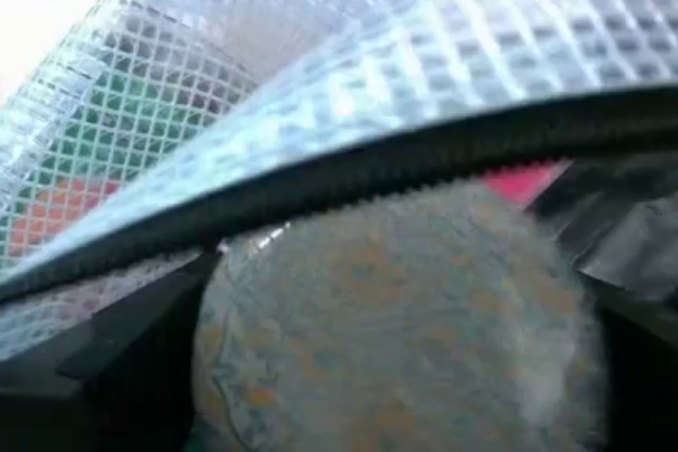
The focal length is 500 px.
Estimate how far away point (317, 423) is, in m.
0.073
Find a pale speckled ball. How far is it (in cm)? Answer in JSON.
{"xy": [397, 348], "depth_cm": 7.4}
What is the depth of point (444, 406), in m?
0.073
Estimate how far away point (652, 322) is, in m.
0.074
